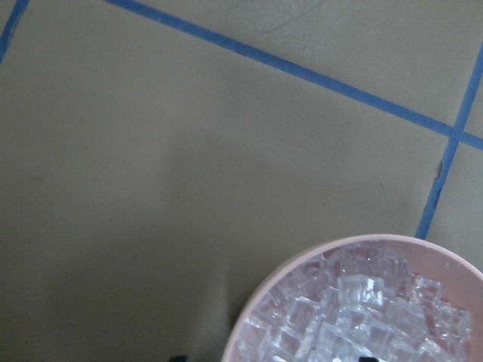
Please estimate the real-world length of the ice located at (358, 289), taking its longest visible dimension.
3 centimetres.
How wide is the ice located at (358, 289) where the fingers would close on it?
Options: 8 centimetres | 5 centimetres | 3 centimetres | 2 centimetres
2 centimetres
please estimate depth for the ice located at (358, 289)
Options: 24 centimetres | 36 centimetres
24 centimetres
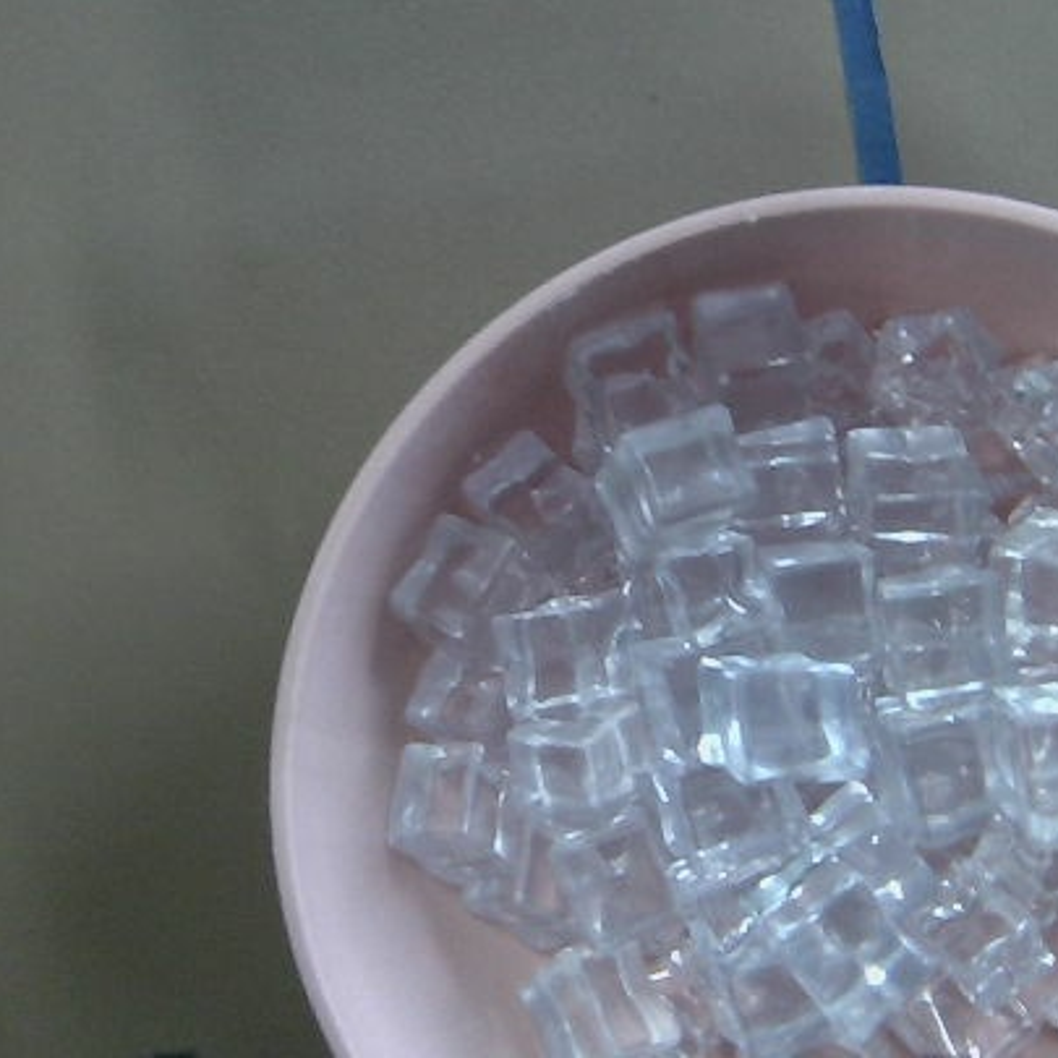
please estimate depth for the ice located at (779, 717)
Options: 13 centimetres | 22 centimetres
22 centimetres
